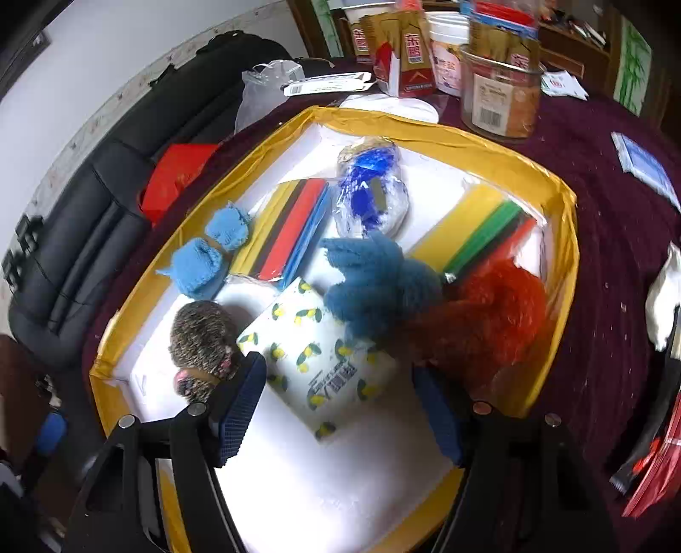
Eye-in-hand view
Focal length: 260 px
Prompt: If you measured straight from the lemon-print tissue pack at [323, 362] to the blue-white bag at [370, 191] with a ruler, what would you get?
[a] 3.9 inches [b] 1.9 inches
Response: [a]

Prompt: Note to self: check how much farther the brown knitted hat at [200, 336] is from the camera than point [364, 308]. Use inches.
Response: 0.8 inches

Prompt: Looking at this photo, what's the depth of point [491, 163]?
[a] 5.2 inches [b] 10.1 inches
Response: [a]

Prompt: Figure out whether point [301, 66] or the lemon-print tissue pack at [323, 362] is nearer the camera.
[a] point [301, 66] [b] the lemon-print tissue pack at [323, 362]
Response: [b]

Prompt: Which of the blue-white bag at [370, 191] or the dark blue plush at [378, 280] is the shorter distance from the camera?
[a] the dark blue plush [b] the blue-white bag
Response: [a]

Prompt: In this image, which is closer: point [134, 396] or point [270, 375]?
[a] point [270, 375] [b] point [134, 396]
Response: [a]

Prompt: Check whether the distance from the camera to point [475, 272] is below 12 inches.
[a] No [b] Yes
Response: [b]

